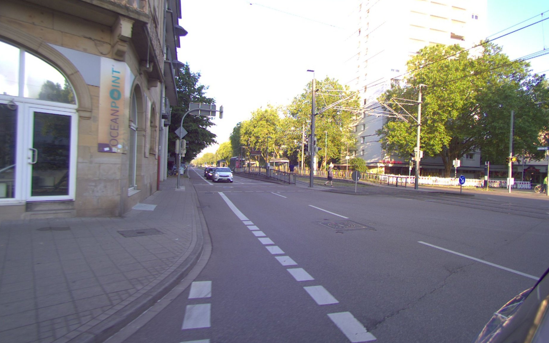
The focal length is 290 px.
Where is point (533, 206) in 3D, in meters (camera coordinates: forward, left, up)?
(12.43, -10.68, -1.40)

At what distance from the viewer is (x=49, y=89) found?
6.52m

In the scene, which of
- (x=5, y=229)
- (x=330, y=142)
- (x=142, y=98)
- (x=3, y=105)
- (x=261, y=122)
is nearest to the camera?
(x=5, y=229)

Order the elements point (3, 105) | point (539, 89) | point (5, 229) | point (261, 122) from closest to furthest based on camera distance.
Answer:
point (5, 229)
point (3, 105)
point (539, 89)
point (261, 122)

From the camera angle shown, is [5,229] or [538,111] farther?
[538,111]

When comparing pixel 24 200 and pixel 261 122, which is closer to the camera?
pixel 24 200

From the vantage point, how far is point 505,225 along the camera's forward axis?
26.8 feet

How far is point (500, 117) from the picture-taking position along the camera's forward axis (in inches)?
1544

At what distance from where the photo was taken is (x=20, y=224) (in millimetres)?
5715

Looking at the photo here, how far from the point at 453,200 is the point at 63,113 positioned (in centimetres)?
1565

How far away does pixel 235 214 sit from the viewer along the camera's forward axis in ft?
31.9

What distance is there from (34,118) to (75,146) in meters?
0.95

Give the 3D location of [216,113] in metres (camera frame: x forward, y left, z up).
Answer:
(19.76, 3.91, 3.82)

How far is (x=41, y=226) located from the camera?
5.71 meters

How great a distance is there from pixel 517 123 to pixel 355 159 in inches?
975

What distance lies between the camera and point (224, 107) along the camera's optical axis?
20.2m

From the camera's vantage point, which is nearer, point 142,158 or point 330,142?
point 142,158

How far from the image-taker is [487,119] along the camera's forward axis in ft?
151

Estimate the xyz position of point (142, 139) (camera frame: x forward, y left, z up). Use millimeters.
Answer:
(10447, 4742, 1118)

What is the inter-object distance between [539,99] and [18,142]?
55.7m

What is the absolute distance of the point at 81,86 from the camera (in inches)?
263

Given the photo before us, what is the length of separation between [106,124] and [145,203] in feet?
11.7

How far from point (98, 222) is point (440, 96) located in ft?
144
